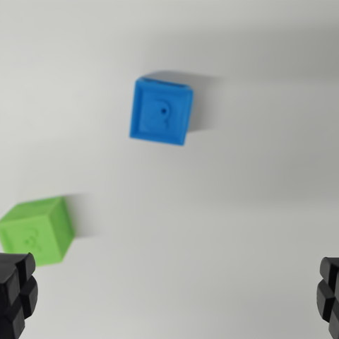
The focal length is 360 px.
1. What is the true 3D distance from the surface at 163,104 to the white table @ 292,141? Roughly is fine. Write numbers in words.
One hundred fifty-eight millimetres
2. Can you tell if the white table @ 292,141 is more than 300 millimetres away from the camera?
Yes
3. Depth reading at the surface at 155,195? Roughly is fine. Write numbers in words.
Four hundred fourteen millimetres
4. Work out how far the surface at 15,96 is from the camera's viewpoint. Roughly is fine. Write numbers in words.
Three hundred eighty-three millimetres
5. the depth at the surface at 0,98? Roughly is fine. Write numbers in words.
Three hundred eighty-three millimetres
